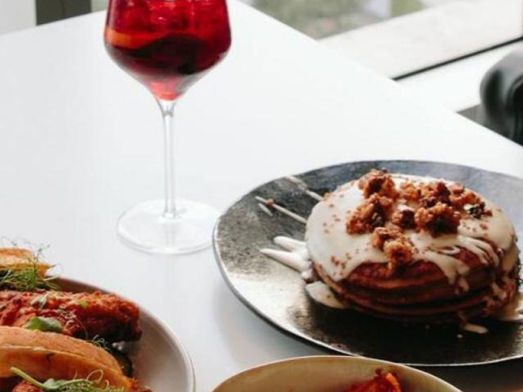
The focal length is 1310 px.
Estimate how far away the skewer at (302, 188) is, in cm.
150.9
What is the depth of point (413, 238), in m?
1.27
